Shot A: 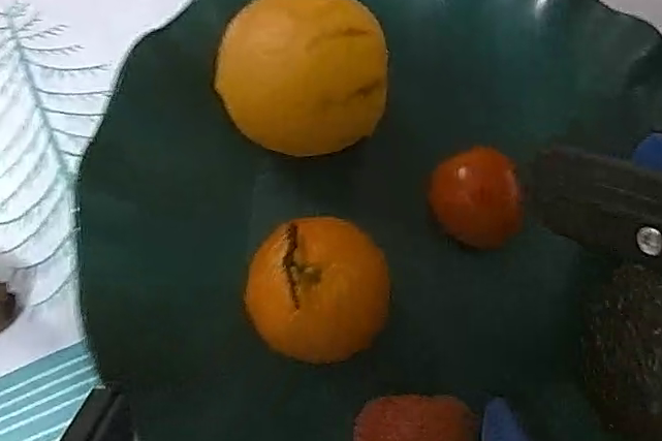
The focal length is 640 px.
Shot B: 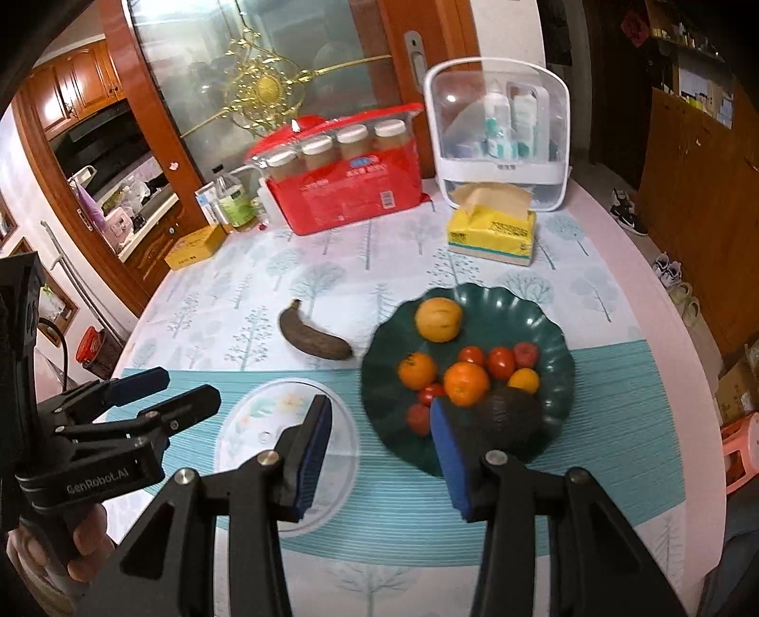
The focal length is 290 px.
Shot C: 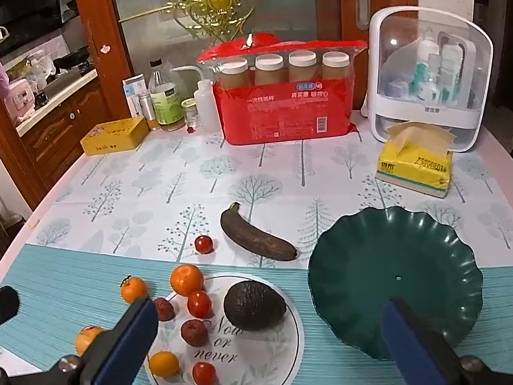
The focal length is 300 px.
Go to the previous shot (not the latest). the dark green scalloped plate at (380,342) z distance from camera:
13.3 inches
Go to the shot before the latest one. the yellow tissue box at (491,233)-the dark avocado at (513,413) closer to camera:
the dark avocado
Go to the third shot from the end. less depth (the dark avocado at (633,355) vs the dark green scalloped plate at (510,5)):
the dark avocado
